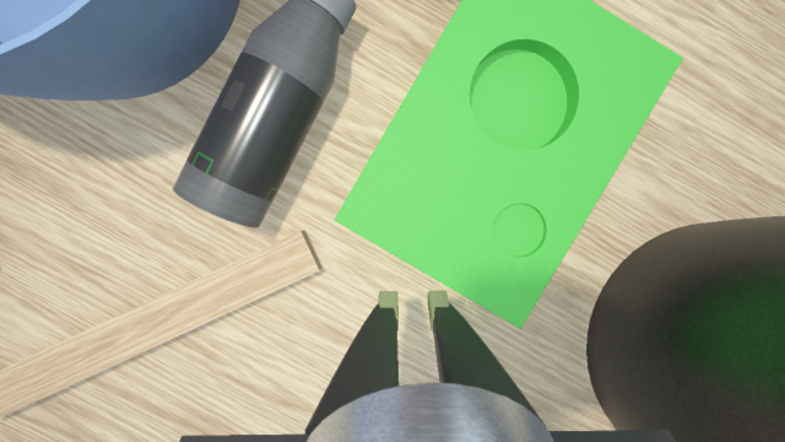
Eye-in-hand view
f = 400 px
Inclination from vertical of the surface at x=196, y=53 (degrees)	14°
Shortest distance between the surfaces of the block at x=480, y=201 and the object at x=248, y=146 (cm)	3cm
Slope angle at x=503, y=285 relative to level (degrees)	0°
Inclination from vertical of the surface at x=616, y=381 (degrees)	5°
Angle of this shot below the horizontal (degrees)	88°
